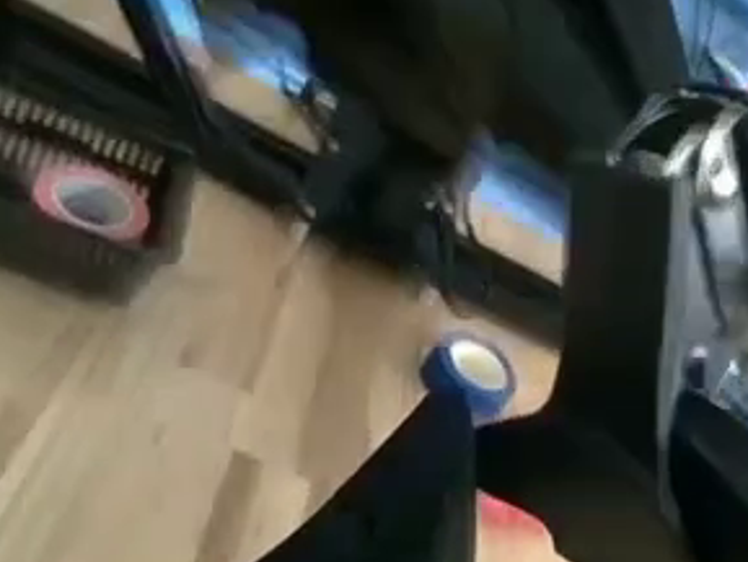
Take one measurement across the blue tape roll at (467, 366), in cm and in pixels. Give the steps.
True span ≈ 5.9 cm
Edges: (433, 350), (510, 397)
Span in pixels = √((510 - 433)² + (397 - 350)²) = 90 px
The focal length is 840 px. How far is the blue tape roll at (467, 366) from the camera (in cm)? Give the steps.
Distance from the camera = focal length × true span / span in pixels = 840 × 5.9 / 90 = 55.1 cm
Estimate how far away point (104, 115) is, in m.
0.478
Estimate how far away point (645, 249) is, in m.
0.087
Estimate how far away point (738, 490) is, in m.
0.075
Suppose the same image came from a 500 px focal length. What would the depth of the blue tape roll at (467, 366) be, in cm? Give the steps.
Distance from the camera = focal length × true span / span in pixels = 500 × 5.9 / 90 = 32.8 cm
